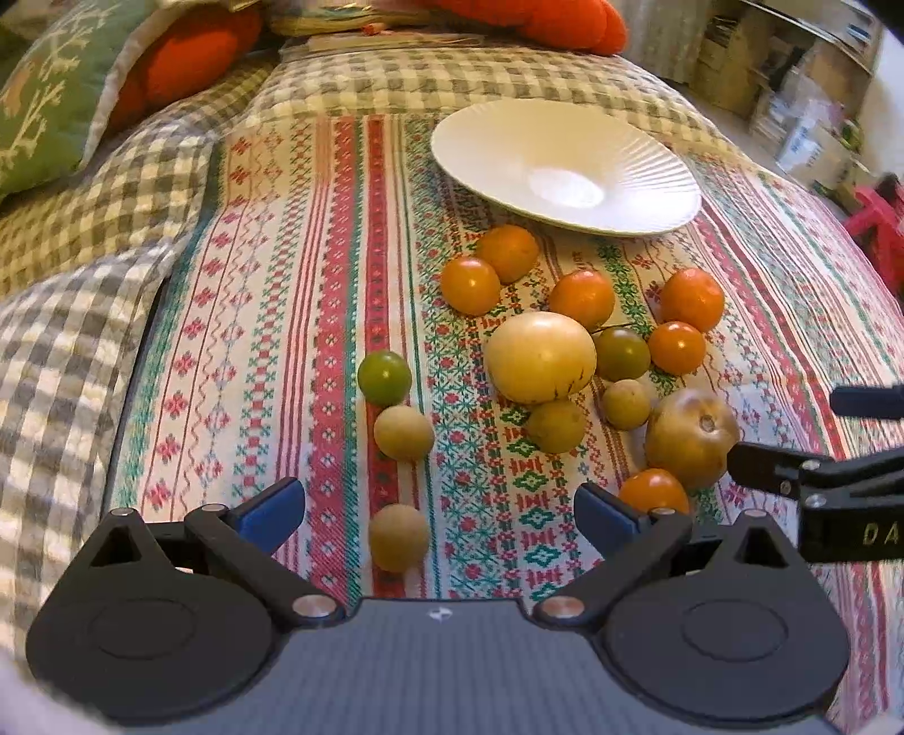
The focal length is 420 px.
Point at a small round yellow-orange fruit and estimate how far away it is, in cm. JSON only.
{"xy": [396, 532], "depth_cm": 16.4}
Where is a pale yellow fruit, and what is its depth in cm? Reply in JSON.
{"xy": [538, 355], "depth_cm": 18.3}
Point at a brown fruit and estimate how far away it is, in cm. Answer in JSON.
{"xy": [692, 429], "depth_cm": 17.0}
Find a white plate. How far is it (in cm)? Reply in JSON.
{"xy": [563, 164], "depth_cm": 32.3}
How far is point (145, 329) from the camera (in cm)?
24.6
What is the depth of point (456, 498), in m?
0.192
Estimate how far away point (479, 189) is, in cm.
24.7
